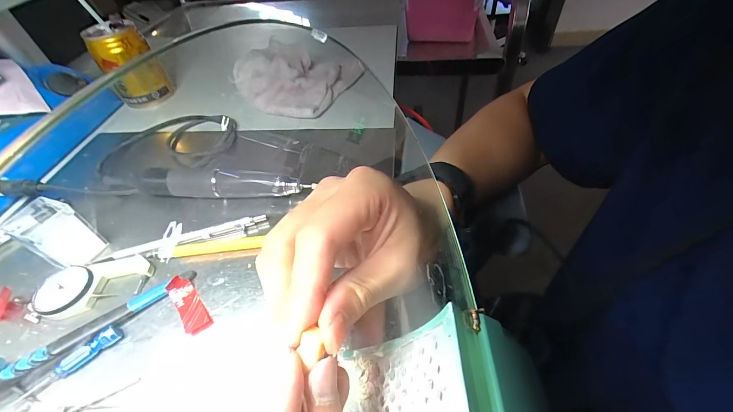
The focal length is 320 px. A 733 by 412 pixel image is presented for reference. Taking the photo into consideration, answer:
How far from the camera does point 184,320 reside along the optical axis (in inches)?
8.61

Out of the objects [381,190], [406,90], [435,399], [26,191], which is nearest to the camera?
[435,399]

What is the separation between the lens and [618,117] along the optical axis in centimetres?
30.0

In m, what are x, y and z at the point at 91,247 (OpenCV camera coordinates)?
(-0.253, 0.038, 0.294)

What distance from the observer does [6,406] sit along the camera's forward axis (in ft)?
0.63

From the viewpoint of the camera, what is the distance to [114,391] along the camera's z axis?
193 millimetres

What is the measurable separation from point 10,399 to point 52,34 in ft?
1.77

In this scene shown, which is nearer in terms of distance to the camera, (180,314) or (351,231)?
(351,231)

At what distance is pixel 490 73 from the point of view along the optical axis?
0.65 m

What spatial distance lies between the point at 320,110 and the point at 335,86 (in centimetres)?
5.1

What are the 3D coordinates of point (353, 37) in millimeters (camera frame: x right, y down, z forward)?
(-24, -311, 589)

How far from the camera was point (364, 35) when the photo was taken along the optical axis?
58.8 centimetres

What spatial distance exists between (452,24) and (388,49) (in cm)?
29.0

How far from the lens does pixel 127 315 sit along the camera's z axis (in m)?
0.22

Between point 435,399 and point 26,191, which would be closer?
point 435,399

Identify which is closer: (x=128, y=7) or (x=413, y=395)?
(x=413, y=395)

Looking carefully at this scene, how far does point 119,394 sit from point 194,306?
0.198ft

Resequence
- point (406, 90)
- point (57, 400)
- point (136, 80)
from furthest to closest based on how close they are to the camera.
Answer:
point (406, 90), point (136, 80), point (57, 400)

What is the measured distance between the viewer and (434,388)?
136 millimetres

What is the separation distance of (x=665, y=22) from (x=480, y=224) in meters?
0.21

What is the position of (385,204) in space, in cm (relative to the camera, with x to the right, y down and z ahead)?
(0.9, -0.1, 15.8)

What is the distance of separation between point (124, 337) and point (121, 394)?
0.127ft

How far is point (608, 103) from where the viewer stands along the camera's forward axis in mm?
298
